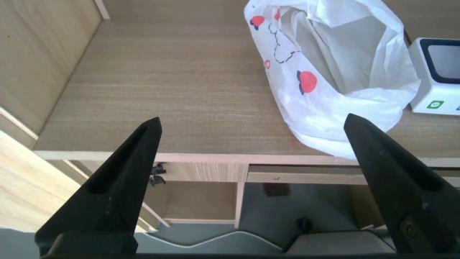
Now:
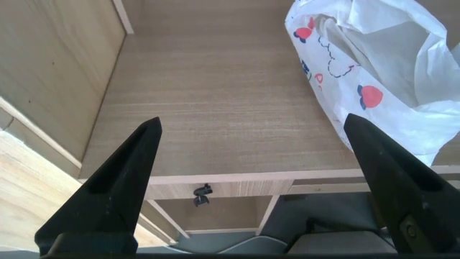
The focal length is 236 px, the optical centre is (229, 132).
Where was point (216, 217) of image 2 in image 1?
[196, 207]
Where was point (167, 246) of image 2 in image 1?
[146, 233]
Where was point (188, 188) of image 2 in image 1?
hidden
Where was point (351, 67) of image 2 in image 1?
[292, 53]
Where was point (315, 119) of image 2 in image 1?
[270, 106]
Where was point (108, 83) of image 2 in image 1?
[76, 65]
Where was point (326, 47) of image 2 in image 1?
[274, 33]
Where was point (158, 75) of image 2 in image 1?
[126, 59]
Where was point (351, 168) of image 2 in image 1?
[296, 155]
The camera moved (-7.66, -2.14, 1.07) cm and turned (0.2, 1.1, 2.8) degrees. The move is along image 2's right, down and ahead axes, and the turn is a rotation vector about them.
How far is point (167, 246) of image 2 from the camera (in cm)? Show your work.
Same point in image 1: (146, 233)
Lens distortion: small
With the camera's turn undone = (146, 233) rotated by (-0.2, -1.1, -2.8) degrees = (146, 239)
Disparity in x = 146 - 167 = -21 px
Pixels from centre = 146 - 229 = -83 px
Depth = (focal length * move right - pixels from centre * move ahead) / disparity = (236 * (-7.66) - (-83) * 1.07) / (-21) = (-1807.76 - (-88.81)) / (-21) = -1718.95 / (-21) = 81.9 cm
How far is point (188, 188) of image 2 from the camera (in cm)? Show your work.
Same point in image 1: hidden, so can't triangulate
Depth by eye: about 36.0 cm
